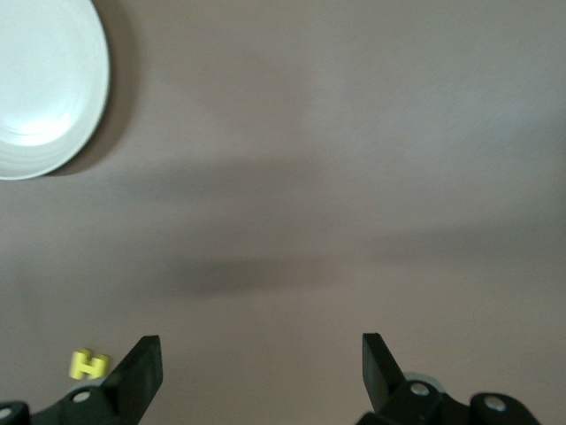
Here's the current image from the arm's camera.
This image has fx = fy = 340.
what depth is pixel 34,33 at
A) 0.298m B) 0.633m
A
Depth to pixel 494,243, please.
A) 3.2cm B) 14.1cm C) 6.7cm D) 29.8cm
D
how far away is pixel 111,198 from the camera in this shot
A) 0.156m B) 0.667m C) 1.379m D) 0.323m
D
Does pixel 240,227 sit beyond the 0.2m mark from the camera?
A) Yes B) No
A
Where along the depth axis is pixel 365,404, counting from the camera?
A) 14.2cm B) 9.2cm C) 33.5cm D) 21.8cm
C
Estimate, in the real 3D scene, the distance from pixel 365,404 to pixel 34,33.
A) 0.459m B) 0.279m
A
